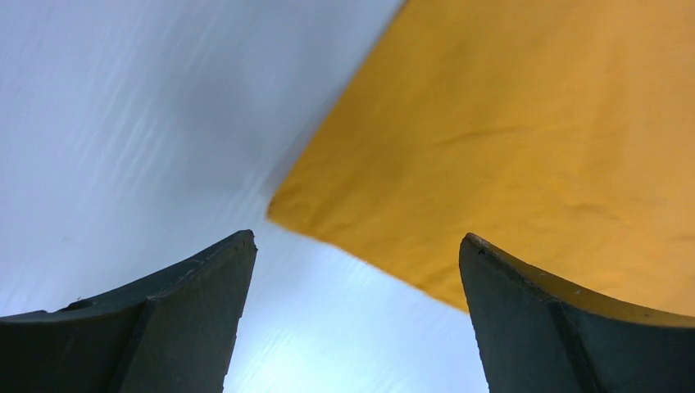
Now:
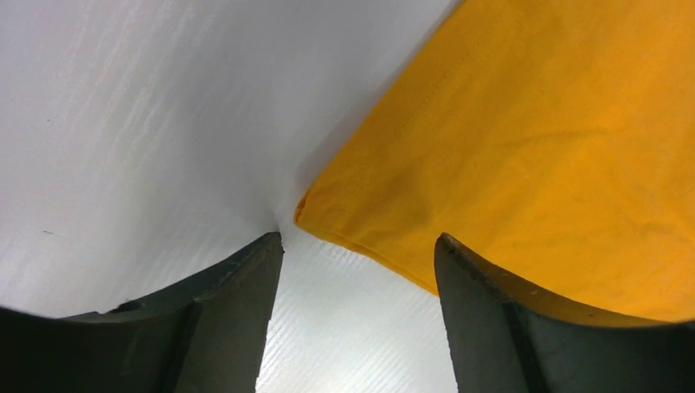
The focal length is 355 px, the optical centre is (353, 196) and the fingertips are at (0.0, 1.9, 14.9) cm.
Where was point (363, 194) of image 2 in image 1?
[323, 193]
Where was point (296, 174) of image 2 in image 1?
[265, 178]
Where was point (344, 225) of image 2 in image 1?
[310, 219]
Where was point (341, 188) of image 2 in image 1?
[303, 188]
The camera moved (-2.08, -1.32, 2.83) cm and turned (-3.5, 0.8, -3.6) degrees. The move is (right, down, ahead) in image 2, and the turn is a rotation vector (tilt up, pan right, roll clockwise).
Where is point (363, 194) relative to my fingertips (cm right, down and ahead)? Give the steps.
In image 1: (323, 193)
Lens distortion: small
With the camera's turn undone = (323, 193) rotated by (3.5, -0.8, 3.6) degrees = (319, 169)
Disparity in x = 319 - 363 = -44 px
Pixels from centre = 319 - 353 = -34 px
Depth = (focal length * move right - pixels from centre * move ahead) / disparity = (355 * (-2.08) - (-34) * 2.83) / (-44) = (-738.4 - (-96.22)) / (-44) = -642.18 / (-44) = 14.6 cm
Right of the camera = (x - centre x) * depth / focal length = (363 - 353) * 14.6 / 355 = 0.4 cm
Down from the camera = (y - centre y) * depth / focal length = (194 - 196) * 14.6 / 355 = -0.1 cm
From the fingertips = (right, down, depth) - fingertips = (0.4, -0.1, 14.6) - (0.0, 1.9, 14.9) = (0.4, -2.0, -0.3) cm
Would the fingertips close on that exact spot? maybe
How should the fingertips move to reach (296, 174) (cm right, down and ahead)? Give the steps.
In image 1: (265, 178)
Lens distortion: small
With the camera's turn undone = (265, 178) rotated by (3.5, -0.8, 3.6) degrees = (261, 150)
Disparity in x = 261 - 296 = -35 px
Pixels from centre = 261 - 353 = -92 px
Depth = (focal length * move right - pixels from centre * move ahead) / disparity = (355 * (-2.08) - (-92) * 2.83) / (-35) = (-738.4 - (-260.36)) / (-35) = -478.04 / (-35) = 13.7 cm
Right of the camera = (x - centre x) * depth / focal length = (296 - 353) * 13.7 / 355 = -2.2 cm
Down from the camera = (y - centre y) * depth / focal length = (174 - 196) * 13.7 / 355 = -0.8 cm
From the fingertips = (right, down, depth) - fingertips = (-2.2, -0.8, 13.7) - (0.0, 1.9, 14.9) = (-2.2, -2.7, -1.2) cm
Would the fingertips close on that exact spot? no
